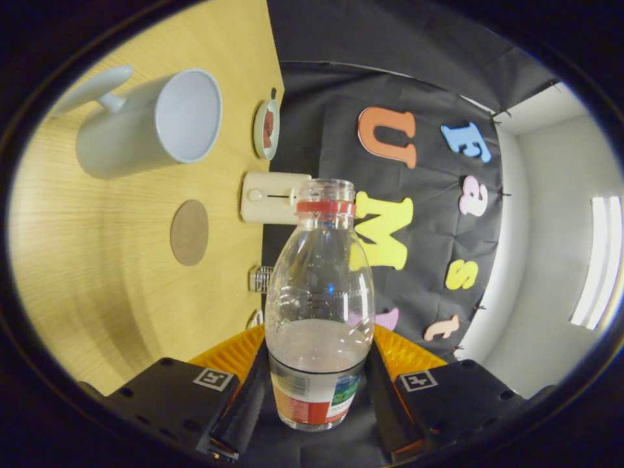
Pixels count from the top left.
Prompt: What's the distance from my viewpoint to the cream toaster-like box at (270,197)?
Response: 45.3 cm

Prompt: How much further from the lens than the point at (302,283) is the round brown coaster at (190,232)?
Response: 18.4 cm

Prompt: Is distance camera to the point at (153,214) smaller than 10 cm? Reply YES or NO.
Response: NO

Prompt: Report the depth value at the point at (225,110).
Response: 31.9 cm

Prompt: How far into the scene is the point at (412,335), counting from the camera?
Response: 98.6 cm

